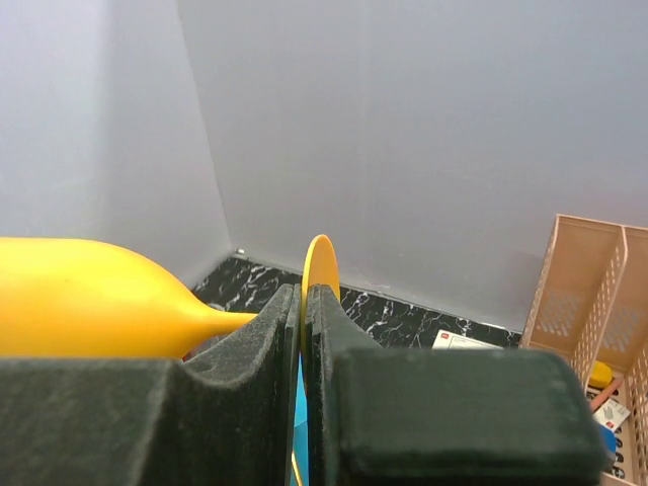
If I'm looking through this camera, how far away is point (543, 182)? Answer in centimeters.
63.3 cm.
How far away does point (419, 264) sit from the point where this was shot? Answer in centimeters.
81.9 cm.
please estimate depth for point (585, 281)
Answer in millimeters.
602 mm.
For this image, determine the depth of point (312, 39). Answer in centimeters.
69.3 cm.
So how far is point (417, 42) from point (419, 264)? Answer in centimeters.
41.2 cm.
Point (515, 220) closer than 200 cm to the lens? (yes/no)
Yes.
